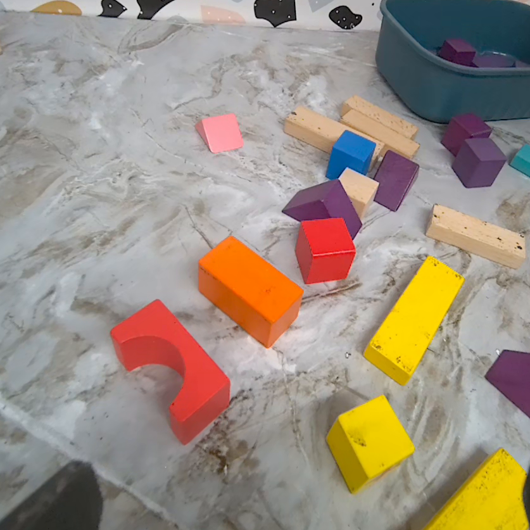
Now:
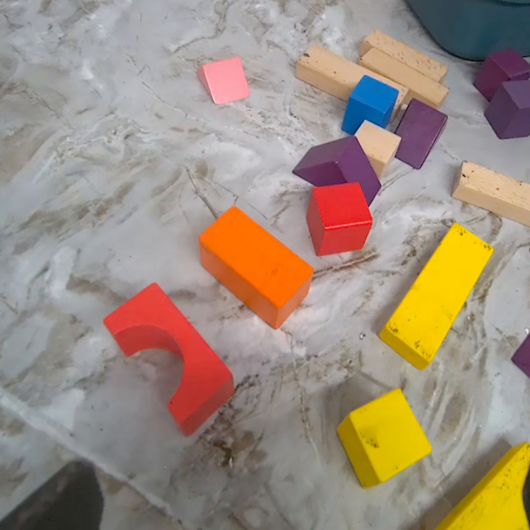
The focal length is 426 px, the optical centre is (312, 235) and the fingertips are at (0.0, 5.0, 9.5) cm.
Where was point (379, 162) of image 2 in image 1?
[360, 203]
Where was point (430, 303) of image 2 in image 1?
[409, 324]
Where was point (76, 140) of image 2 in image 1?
[83, 180]
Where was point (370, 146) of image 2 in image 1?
[352, 189]
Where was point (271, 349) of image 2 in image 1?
[263, 366]
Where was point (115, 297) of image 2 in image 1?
[117, 317]
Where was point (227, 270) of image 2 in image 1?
[223, 290]
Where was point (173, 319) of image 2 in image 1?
[175, 331]
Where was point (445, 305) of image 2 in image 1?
[423, 326]
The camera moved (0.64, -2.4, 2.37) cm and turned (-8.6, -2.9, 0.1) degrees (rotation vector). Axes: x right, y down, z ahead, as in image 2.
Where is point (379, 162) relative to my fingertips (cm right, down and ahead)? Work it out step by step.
In image 1: (360, 203)
Lens distortion: small, but non-square pixels can throw off triangulation
Depth: about 28.9 cm
Right of the camera: about 4.6 cm
Down from the camera: about -4.7 cm
Offset = (right, down, depth) - fingertips = (4.6, -4.7, 28.9) - (0.0, 5.0, 9.5) = (4.6, -9.7, 19.4) cm
Between the fingers? no
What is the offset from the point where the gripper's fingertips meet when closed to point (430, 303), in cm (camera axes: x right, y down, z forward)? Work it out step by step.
In image 1: (409, 324)
Lens distortion: small
Corrected for the turn = (409, 324) rotated by (8.6, 2.9, -0.1) degrees = (430, 259)
Disparity in y = 259 - 303 = -44 px
Pixels from centre = 259 - 235 = 24 px
Depth = (focal length * move down - pixels from centre * move ahead) / disparity = (426 * (-2.4) - 24 * 2.37) / (-44) = (-1022.4 - 56.88) / (-44) = -1079.28 / (-44) = 24.5 cm
Right of the camera: about 6.8 cm
Down from the camera: about 3.6 cm
Offset = (right, down, depth) - fingertips = (6.8, 3.6, 24.5) - (0.0, 5.0, 9.5) = (6.8, -1.4, 15.0) cm
Between the fingers? no
